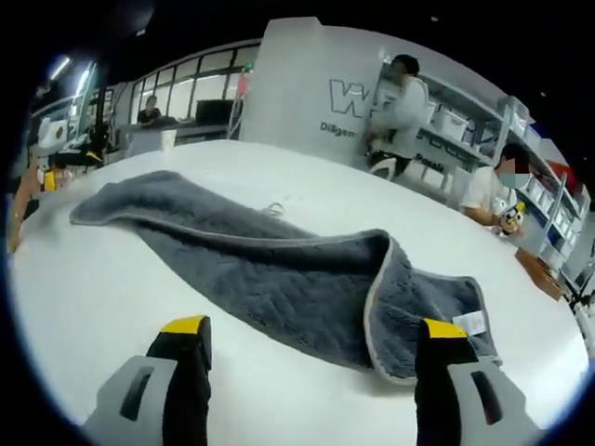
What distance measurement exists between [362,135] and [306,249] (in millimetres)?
2489

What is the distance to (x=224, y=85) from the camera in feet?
9.155

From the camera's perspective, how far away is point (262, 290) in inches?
6.85

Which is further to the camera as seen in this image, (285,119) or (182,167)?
(285,119)

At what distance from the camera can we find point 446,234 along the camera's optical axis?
44.7cm

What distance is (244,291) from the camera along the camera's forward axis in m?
0.168

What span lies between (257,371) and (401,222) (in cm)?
42.5

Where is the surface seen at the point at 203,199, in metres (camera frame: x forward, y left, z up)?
(0.284, 0.170, 0.052)

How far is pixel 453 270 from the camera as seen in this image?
293 millimetres

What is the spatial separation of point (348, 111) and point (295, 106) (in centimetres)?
70.2

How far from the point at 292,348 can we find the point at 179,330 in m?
0.096

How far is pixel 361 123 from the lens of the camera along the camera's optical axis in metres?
2.187

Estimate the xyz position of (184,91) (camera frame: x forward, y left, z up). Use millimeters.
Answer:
(2961, 2826, 3193)

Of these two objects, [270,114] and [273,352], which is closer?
[273,352]

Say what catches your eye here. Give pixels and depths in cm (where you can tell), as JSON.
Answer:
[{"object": "towel", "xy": [270, 274], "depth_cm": 19.4}, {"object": "white label", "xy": [470, 322]}, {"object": "pale hem", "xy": [368, 310], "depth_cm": 15.7}]

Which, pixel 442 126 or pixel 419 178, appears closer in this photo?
pixel 442 126

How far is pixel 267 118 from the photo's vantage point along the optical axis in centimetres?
233.7

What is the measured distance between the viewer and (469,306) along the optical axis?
19.0 centimetres
